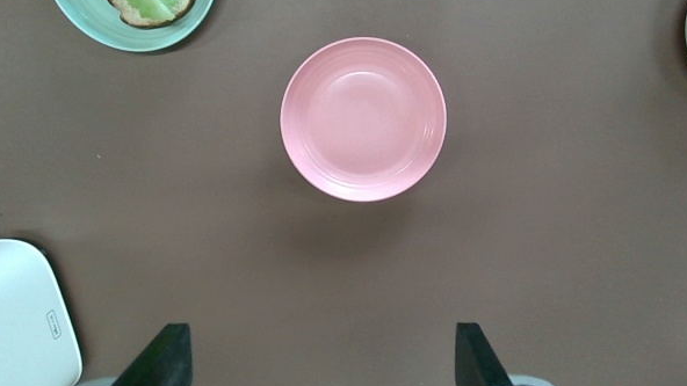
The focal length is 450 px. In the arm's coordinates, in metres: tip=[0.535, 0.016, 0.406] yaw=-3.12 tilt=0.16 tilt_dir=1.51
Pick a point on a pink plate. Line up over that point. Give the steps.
Pink plate: at (363, 118)
Where the gripper would land: (348, 132)
Offset right in the image ≈ 0.018 m
Offset up in the image ≈ 0.017 m
Image right, in the arm's axes = (cos(yaw), sin(yaw)) = (cos(-3.12), sin(-3.12)) = (-1.000, -0.022)
Image up, in the arm's axes = (-sin(yaw), cos(yaw)) = (0.022, -1.000)
Move = offset right * image right + offset up * image up = 0.018 * (-1.000, -0.022) + 0.017 * (0.022, -1.000) = (-0.018, -0.017) m
New position = tip + move = (0.535, 0.016) + (-0.018, -0.017) = (0.517, -0.001) m
Length of the move = sqrt((-0.018)^2 + (-0.017)^2) = 0.025 m
Already lined up (within 0.02 m)? 0.025 >= 0.02, so no
